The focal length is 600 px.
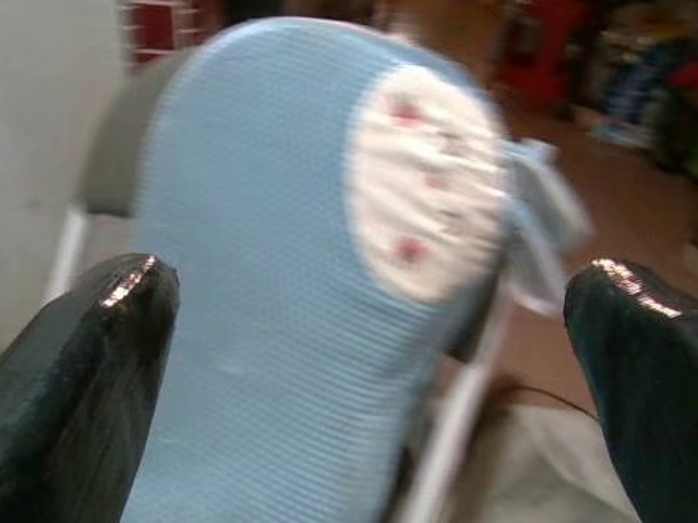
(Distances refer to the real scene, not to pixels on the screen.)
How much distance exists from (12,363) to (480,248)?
0.36m

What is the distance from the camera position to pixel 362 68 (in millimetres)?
415

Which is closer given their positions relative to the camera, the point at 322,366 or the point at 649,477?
the point at 649,477

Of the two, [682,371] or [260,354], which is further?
[260,354]

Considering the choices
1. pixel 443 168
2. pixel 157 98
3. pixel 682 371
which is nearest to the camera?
pixel 682 371

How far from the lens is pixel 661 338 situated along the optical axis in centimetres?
7.7

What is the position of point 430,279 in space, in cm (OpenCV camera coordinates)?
(5.4, 1.2, 40.9)

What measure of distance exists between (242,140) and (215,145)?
0.02 m

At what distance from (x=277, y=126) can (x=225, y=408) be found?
21.3 centimetres

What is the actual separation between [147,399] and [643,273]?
7.6 centimetres

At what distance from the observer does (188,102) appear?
18.21 inches

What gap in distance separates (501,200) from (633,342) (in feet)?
1.05

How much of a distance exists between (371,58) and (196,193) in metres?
0.17

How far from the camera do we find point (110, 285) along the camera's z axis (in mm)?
80

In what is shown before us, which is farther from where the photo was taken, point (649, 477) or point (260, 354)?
point (260, 354)

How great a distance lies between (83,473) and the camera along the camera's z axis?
66 mm

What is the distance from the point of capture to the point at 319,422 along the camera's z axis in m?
0.43

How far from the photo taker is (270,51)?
437 mm

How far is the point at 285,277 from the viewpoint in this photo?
44.0 cm

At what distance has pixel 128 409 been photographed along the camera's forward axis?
0.08 m

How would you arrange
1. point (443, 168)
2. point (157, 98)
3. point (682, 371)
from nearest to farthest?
point (682, 371) → point (443, 168) → point (157, 98)

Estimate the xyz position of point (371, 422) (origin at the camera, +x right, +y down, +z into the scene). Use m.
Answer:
(0.015, 0.113, 0.425)

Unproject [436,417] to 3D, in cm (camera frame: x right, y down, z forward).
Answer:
(6.2, 11.1, 43.5)
